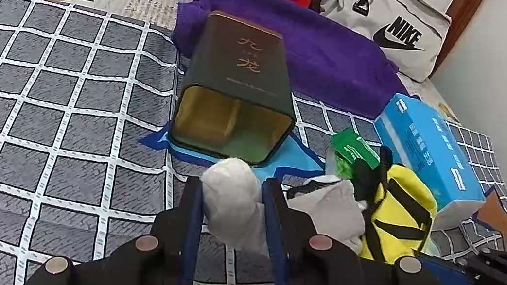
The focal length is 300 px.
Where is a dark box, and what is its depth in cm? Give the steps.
Position in the image: (235, 105)
Endpoints: (186, 74), (292, 106)
Size in the image = sqrt((292 - 186)**2 + (106 - 74)**2) = 111 px
Real size ~ 7.6 cm
Distance from the camera = focal length * real size / size in the image = 300 * 7.6 / 111 = 20.5 cm
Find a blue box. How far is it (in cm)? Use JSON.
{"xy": [421, 140], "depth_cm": 27.0}
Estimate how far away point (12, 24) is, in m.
0.23
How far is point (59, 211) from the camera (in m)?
0.15
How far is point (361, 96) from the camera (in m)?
0.34
